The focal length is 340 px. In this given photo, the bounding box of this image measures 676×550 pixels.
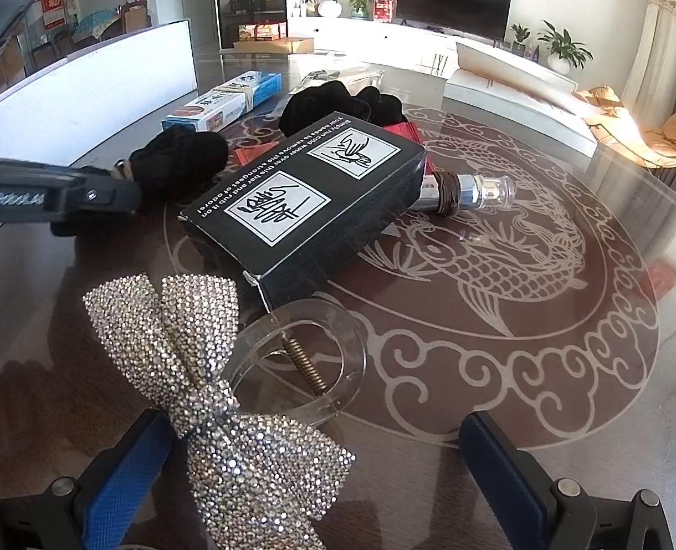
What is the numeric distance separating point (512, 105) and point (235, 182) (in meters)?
0.367

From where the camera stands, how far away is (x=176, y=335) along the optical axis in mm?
88

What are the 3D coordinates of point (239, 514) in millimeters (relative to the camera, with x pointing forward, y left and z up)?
(67, 24, -59)

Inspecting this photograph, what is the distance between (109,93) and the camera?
0.259m

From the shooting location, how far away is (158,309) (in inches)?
3.62

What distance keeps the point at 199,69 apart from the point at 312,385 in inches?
22.46

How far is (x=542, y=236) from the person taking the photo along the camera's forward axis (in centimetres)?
19.0

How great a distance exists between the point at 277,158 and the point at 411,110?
232 millimetres

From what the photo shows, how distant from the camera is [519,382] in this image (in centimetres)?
12.2

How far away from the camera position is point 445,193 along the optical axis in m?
0.175

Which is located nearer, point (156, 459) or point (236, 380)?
point (156, 459)

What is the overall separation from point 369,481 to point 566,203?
9.82 inches

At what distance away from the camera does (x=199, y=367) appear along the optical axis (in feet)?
0.279

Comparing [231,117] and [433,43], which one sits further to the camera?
[433,43]

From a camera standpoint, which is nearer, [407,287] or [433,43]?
[407,287]

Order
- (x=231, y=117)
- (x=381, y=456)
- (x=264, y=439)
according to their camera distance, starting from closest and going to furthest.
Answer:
(x=264, y=439)
(x=381, y=456)
(x=231, y=117)

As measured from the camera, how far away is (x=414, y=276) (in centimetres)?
15.6

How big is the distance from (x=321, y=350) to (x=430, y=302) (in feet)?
0.177

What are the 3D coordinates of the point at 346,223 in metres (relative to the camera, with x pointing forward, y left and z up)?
(0.131, -0.003, 0.020)

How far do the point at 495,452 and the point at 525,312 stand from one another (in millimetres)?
88

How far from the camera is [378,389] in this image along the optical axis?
118 millimetres

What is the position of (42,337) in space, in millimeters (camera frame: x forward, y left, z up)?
(119, 145, -26)

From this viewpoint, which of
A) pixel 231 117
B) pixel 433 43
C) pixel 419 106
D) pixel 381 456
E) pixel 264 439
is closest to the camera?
pixel 264 439
